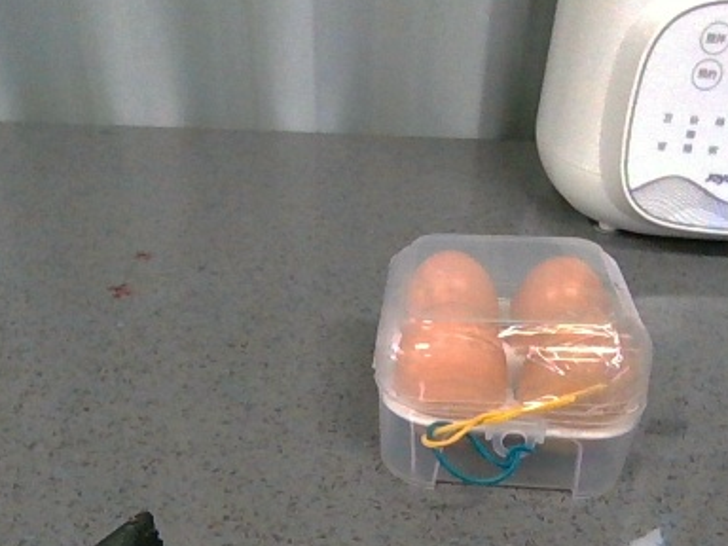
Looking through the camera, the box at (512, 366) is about 26.3 centimeters away.
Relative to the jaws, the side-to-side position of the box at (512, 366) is 2.9 centimeters to the right.
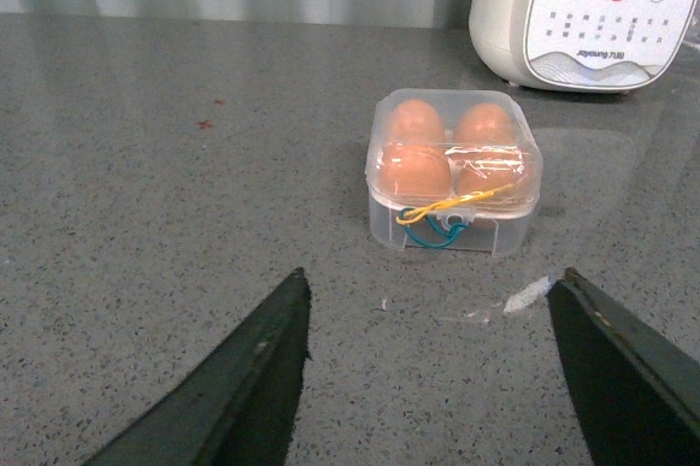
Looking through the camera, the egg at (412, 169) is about 26.0 centimeters away.
